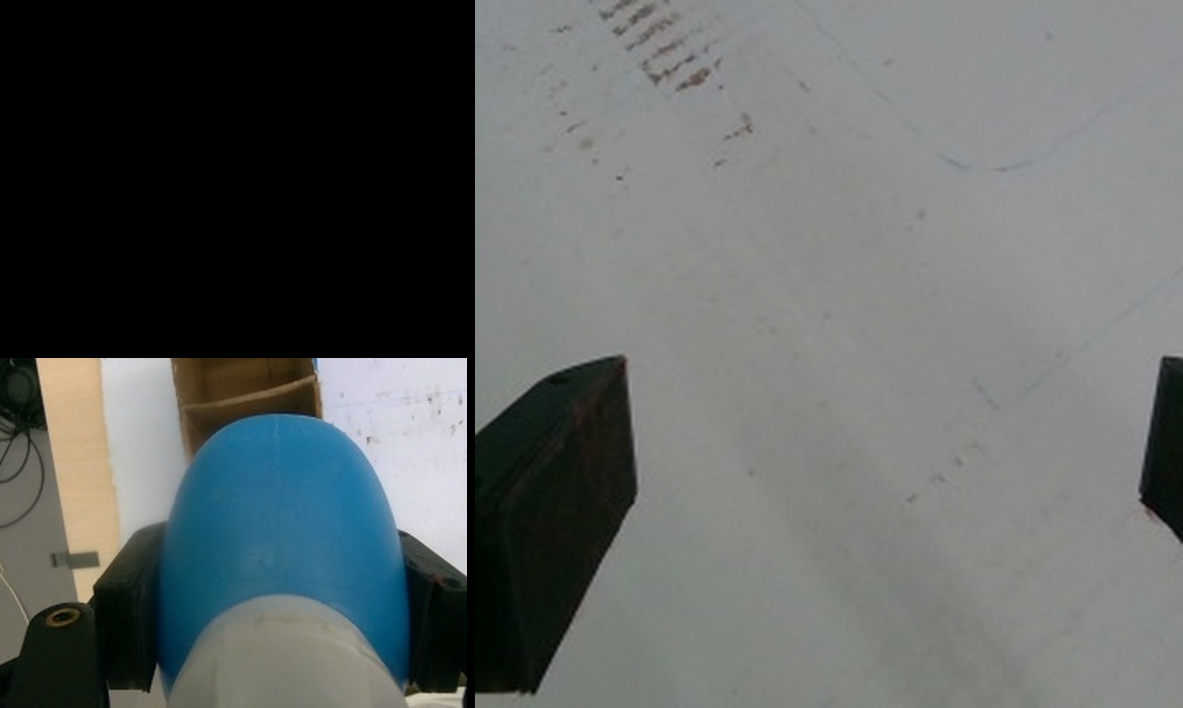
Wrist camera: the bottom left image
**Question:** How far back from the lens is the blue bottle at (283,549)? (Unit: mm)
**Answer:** 72 mm.

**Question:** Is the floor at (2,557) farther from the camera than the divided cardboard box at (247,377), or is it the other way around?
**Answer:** the floor

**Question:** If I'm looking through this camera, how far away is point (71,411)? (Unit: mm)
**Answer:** The camera is 449 mm from point (71,411).

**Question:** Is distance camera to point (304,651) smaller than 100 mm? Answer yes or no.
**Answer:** Yes

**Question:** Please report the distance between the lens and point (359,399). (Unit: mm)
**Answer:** 386 mm or so.

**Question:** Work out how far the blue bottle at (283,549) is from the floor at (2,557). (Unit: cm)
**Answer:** Straight line: 145.2 cm.

